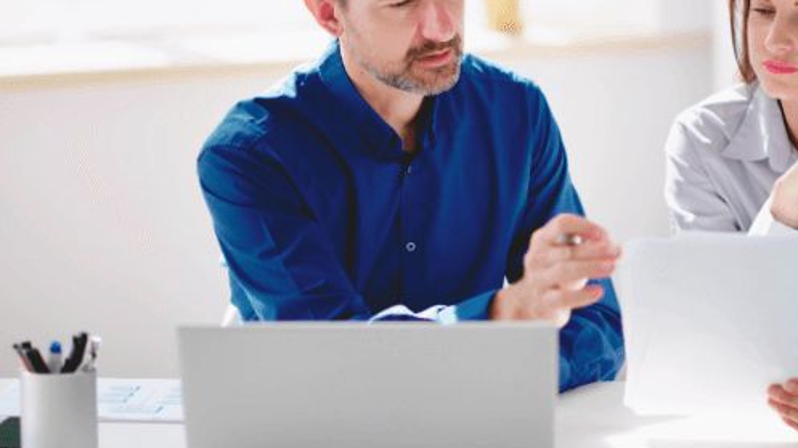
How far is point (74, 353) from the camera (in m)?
3.61
